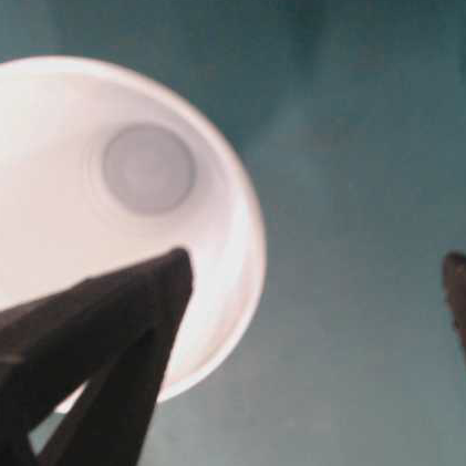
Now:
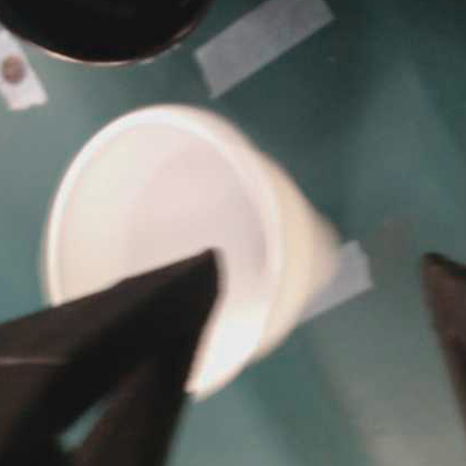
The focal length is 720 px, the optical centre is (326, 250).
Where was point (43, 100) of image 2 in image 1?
out of view
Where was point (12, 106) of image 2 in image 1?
out of view
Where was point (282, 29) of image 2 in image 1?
out of view
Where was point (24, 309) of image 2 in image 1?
out of view
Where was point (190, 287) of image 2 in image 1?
on the gripper
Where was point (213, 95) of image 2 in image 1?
out of view
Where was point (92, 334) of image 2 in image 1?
on the gripper
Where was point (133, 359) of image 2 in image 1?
on the gripper
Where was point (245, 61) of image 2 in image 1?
out of view
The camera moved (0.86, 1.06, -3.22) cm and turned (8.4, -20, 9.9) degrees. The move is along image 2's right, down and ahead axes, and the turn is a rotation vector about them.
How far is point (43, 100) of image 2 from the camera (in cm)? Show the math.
In image 1: out of view, so can't triangulate
Estimated depth ≈ 28.6 cm
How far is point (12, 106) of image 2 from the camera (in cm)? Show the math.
In image 1: out of view, so can't triangulate
Estimated depth ≈ 29.0 cm
